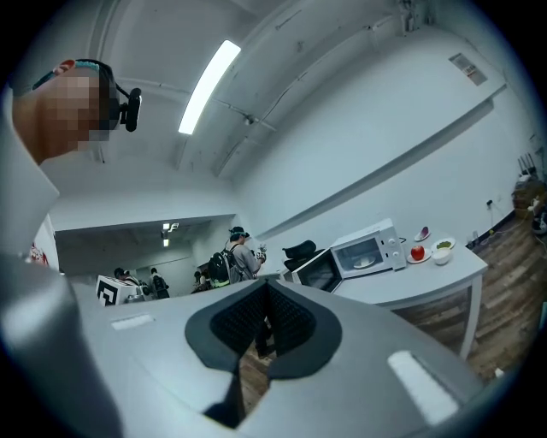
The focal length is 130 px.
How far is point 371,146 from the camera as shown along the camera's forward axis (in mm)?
1240

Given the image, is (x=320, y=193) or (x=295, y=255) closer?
(x=295, y=255)

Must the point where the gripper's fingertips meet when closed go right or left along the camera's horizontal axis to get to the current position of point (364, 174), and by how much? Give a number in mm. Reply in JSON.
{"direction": "right", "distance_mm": 1152}

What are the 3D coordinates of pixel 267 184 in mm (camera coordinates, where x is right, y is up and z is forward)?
(-75, 622, 2456)

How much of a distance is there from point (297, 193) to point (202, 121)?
195.9cm

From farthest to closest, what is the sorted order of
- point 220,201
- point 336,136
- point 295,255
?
point 220,201, point 336,136, point 295,255

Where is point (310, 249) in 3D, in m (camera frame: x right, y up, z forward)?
(0.380, -0.323, 1.212)

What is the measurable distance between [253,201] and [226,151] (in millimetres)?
1238

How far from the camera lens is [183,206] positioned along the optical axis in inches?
85.31

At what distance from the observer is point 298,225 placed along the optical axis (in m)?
2.252

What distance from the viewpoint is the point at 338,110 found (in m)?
1.409

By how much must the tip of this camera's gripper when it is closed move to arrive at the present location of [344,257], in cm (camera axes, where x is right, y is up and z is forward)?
(59.6, -28.2, 82.7)

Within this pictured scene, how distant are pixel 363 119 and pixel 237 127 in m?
2.064

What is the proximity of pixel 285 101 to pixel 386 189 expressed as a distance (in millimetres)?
2010

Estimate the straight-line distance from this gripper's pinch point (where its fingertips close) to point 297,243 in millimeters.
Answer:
2282

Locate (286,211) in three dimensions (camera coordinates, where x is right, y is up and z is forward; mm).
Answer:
(259, 81, 2224)

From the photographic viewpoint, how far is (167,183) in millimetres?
2058

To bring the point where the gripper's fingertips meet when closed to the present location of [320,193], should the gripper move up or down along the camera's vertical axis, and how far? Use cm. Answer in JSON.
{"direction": "up", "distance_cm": 38.1}

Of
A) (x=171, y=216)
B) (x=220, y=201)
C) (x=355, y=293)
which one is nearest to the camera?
(x=355, y=293)

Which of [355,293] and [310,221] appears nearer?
[355,293]

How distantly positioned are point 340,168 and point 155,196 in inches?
119.83

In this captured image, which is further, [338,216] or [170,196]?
[170,196]

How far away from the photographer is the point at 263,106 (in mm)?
1783

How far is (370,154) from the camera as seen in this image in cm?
126.5

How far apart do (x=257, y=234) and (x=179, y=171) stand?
2179 mm

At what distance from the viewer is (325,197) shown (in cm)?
174.1

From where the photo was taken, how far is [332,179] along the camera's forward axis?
1646mm
